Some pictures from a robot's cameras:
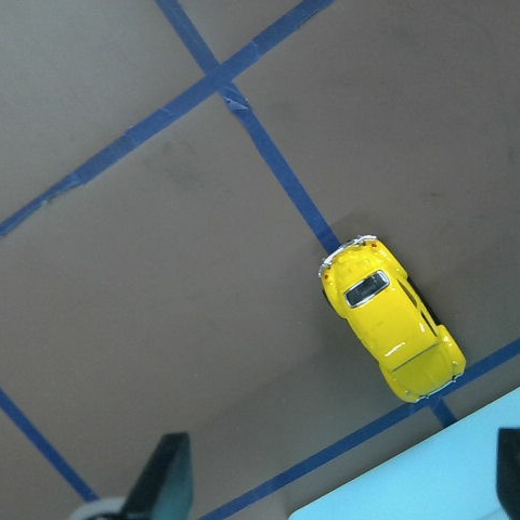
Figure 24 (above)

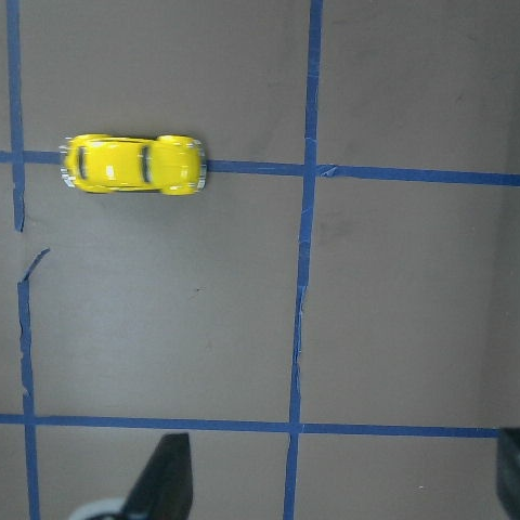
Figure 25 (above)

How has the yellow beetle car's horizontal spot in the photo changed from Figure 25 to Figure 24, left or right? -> Right.
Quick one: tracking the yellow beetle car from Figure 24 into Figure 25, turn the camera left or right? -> Left.
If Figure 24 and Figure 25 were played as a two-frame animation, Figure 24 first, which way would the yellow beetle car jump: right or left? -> Left.
